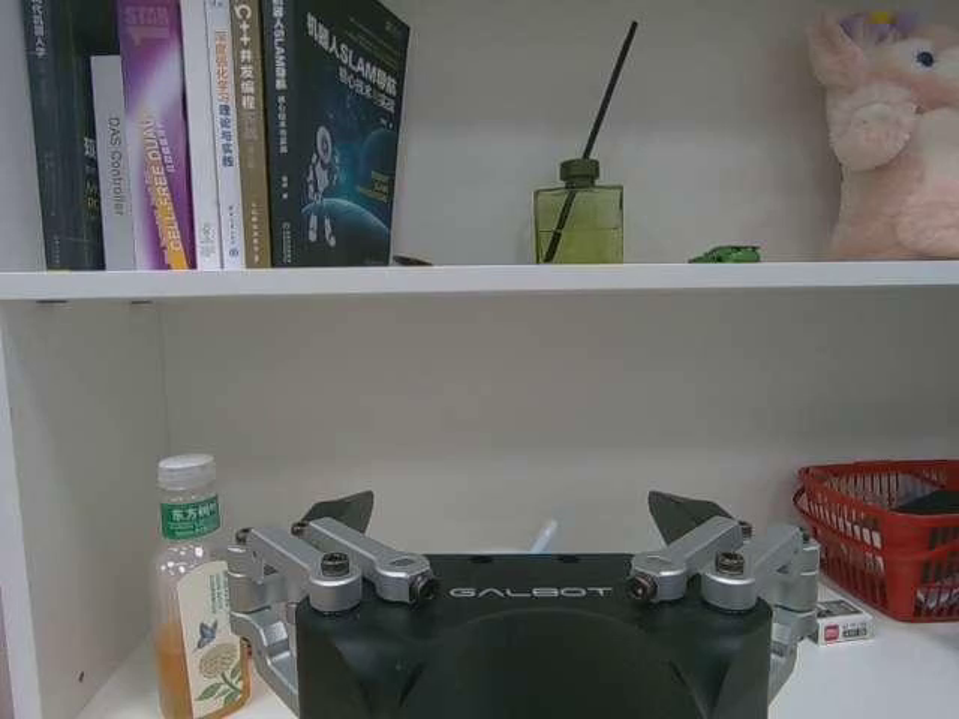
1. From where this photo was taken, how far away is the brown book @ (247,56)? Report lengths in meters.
0.434
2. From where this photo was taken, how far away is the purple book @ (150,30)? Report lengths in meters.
0.433
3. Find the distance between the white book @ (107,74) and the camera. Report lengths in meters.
0.449
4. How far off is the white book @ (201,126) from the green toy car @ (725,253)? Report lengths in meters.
0.458
